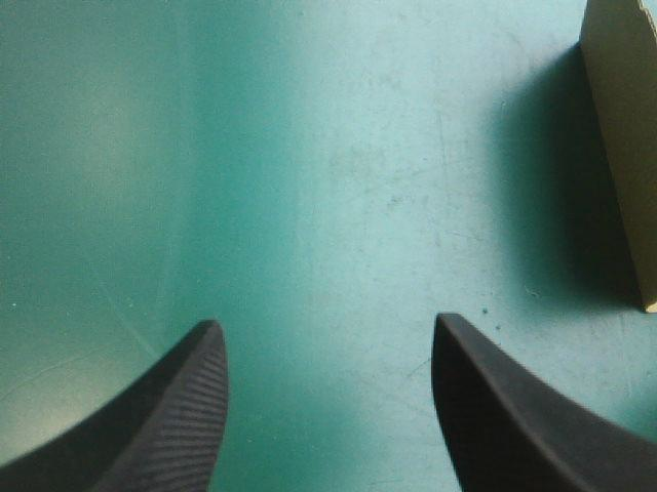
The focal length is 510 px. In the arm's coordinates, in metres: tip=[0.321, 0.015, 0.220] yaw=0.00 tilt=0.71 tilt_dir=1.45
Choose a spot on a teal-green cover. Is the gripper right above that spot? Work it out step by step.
Teal-green cover: at (339, 155)
Going straight down, the gripper lands at: (298, 380)
Error right in the picture ≈ 0.025 m
Error up in the picture ≈ 0.130 m
Picture right, in the arm's axes = (cos(yaw), sin(yaw)) = (cos(0.00), sin(0.00)) = (1.000, 0.000)
Picture up, in the arm's axes = (-sin(yaw), cos(yaw)) = (0.000, 1.000)
Move = error right × picture right + error up × picture up = 0.025 × (1.000, 0.000) + 0.130 × (0.000, 1.000) = (0.025, 0.130) m
New position = tip + move = (0.321, 0.015) + (0.025, 0.130) = (0.346, 0.145) m
Length of the move = √(0.025² + 0.130²) = 0.132 m
Lined up (within 0.02 m)? 0.132 ≥ 0.02, so no
